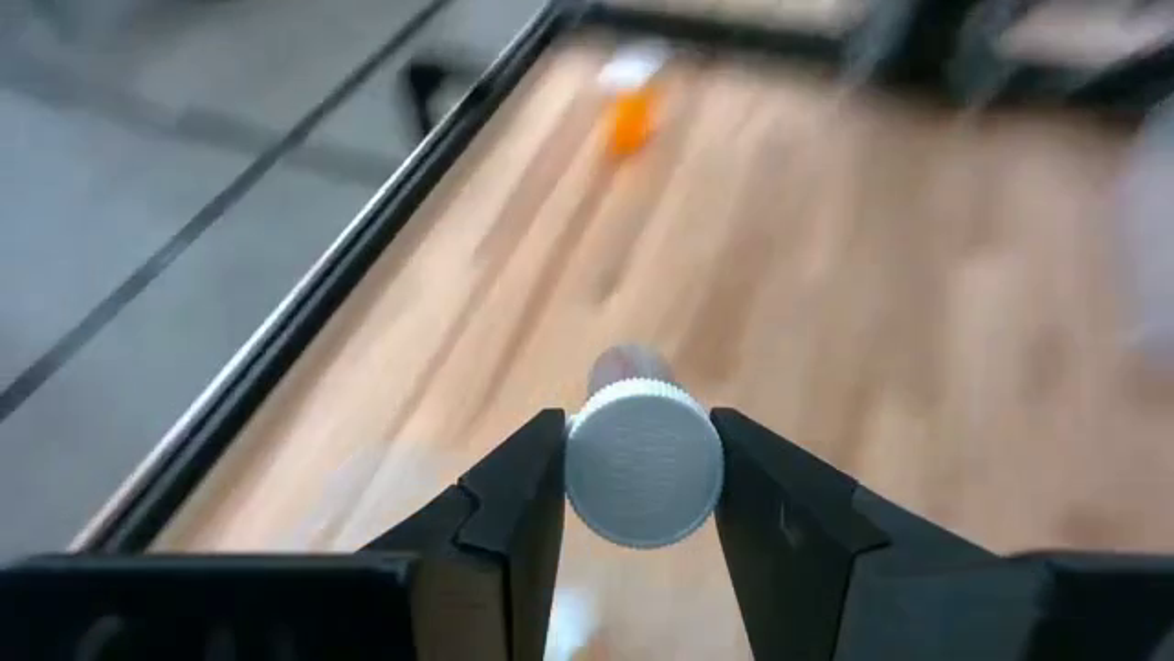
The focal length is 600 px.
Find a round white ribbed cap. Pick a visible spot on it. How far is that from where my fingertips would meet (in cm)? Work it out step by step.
Where the fingertips would meet: at (645, 439), depth: about 11.0 cm
Round white ribbed cap: at (646, 459), depth: about 9.6 cm
Ahead = object depth - fingertip depth = 9.6 - 11.0 = -1.4 cm
Right of the fingertips: about -0.1 cm
Down from the fingertips: about 0.1 cm
Total distance = sqrt(ahead^2 + right^2 + down^2) = sqrt((-1.4)^2 + (-0.1)^2 + 0.1^2) = 1.4 cm
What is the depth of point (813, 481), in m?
0.075
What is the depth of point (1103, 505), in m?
0.325
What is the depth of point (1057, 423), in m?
0.355
